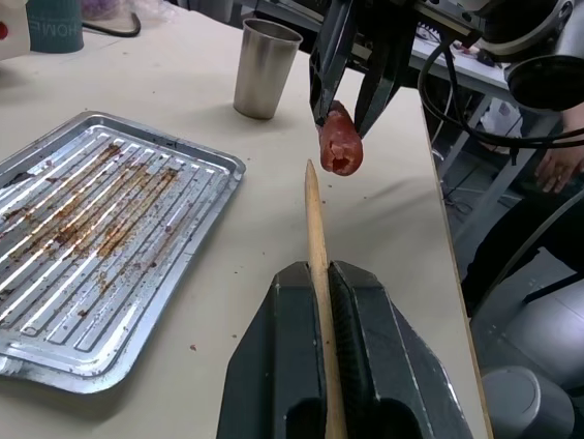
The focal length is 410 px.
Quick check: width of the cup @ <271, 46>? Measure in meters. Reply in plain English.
The cup @ <271, 46> has a width of 0.05 m.
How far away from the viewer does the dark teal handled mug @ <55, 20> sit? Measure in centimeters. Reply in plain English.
Relative to the camera, the dark teal handled mug @ <55, 20> sits at a depth of 41 cm.
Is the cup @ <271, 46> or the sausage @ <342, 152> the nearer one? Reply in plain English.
Of the cup @ <271, 46> and the sausage @ <342, 152>, nearest the camera position is the sausage.
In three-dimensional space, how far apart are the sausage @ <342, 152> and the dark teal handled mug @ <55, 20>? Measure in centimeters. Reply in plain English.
distance from the sausage @ <342, 152> to the dark teal handled mug @ <55, 20> is roughly 41 cm
